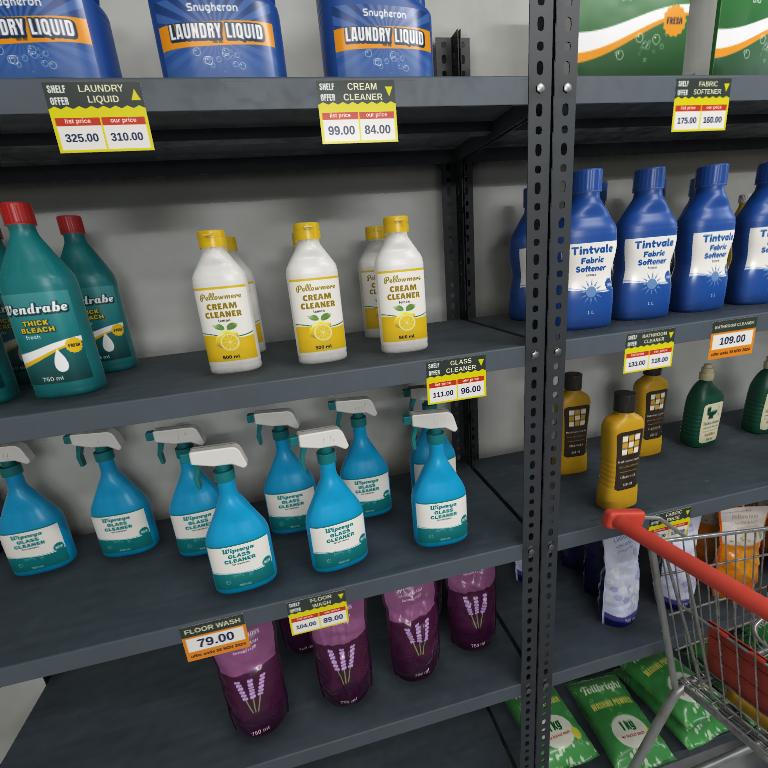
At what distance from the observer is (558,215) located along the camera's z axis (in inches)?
24.52

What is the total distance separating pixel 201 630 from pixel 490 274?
3.049ft

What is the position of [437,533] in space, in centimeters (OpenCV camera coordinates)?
(10.1, 28.2, 78.1)

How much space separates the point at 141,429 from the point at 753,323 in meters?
1.247

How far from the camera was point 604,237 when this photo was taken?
2.310 feet

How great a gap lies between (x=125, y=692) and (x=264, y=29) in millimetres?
1304

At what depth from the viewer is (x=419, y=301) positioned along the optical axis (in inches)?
26.56

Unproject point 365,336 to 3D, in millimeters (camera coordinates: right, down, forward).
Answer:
(-39, -101, 879)

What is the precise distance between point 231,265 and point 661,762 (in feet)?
5.070

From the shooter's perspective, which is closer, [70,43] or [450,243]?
[70,43]

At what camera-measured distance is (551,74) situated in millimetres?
568

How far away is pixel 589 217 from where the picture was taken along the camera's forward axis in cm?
69.9

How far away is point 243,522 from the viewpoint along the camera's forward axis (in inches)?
27.48

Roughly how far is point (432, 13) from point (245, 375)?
819 mm

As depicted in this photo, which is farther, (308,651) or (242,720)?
(308,651)

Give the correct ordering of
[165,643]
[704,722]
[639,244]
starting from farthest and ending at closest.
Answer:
1. [704,722]
2. [639,244]
3. [165,643]

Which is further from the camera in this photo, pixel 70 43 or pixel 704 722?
pixel 704 722

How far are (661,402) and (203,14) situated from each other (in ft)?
3.764

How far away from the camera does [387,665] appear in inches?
37.30

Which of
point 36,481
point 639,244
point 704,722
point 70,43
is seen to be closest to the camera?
point 70,43

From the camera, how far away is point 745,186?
1.095m

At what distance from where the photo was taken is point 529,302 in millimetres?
650

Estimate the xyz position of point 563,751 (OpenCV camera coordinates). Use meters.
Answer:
(0.468, 0.959, 1.079)
